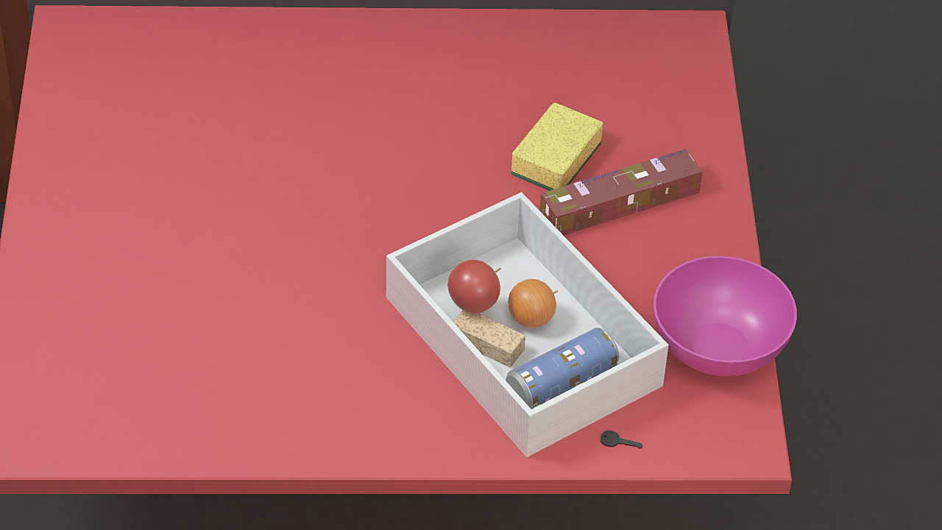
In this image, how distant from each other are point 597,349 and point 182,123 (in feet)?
2.23

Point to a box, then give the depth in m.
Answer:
(622, 192), 3.120 m

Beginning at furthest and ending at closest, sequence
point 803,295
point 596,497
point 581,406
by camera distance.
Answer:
point 803,295 > point 596,497 > point 581,406

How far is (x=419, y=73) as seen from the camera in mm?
3320

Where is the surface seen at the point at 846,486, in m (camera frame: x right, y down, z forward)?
(0.559, 0.329, 3.672)

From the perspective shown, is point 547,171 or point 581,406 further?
point 547,171

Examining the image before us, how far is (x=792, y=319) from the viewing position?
2949 mm

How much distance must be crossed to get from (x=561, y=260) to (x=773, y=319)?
26.8cm

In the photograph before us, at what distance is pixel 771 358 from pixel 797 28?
61.68 inches

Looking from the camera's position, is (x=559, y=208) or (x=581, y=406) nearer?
(x=581, y=406)

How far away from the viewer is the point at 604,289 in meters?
2.97

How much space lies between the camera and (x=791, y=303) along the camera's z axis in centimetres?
296.4

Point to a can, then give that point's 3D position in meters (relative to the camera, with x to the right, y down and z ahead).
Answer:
[564, 367], at (0.109, 0.121, 2.901)

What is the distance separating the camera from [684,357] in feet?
9.57

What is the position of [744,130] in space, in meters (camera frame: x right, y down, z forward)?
(0.464, -0.228, 4.190)

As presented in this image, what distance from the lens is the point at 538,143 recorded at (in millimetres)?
3178

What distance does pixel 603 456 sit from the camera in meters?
2.88

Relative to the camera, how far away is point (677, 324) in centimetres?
300.5

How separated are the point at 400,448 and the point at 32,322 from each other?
48.7 centimetres
